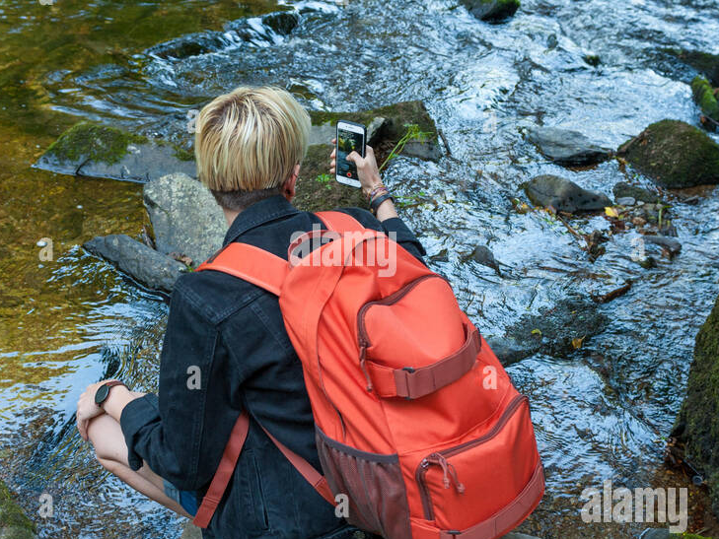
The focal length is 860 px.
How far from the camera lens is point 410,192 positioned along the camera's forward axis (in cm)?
686

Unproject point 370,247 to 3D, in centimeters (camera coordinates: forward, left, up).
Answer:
(287, -4, 7)

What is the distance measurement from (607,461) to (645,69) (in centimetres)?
586

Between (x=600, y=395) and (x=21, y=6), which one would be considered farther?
(x=21, y=6)

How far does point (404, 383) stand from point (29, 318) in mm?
3619

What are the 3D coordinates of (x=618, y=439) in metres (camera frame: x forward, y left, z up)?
(4.68, -1.42, -0.93)

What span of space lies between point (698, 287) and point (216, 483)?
13.4 ft

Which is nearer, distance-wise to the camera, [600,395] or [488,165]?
[600,395]

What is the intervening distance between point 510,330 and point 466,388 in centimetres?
276

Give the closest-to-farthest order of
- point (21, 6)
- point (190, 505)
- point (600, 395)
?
point (190, 505) < point (600, 395) < point (21, 6)

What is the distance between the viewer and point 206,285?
281cm

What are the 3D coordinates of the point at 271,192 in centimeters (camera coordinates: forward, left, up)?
(306, 31, 27)

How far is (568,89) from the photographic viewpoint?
879 cm

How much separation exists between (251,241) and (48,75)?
643cm

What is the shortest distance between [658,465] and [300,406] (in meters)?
2.48

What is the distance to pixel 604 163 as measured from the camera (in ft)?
24.7

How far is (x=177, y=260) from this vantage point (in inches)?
234

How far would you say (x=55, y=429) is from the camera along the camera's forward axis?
15.4 ft

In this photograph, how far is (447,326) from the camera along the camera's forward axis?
2812mm

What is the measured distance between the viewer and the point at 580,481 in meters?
4.44

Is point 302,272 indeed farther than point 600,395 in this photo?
No

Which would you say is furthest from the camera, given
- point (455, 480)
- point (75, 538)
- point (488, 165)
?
point (488, 165)

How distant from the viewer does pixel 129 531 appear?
162 inches
